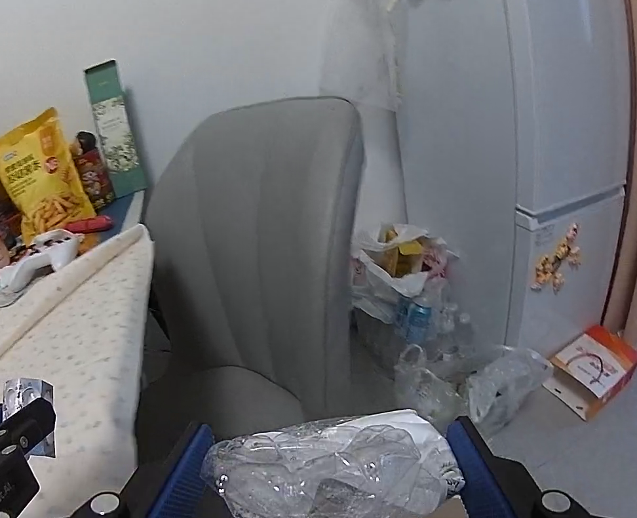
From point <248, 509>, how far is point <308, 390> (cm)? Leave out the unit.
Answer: 39.8
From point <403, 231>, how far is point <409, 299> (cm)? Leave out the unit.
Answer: 28.5
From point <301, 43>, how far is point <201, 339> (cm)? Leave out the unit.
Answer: 82.2
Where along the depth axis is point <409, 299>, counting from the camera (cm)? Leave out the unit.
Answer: 100.8
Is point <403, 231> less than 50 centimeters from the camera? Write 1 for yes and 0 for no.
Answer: 0
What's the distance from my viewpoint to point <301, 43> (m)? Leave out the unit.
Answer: 1.012
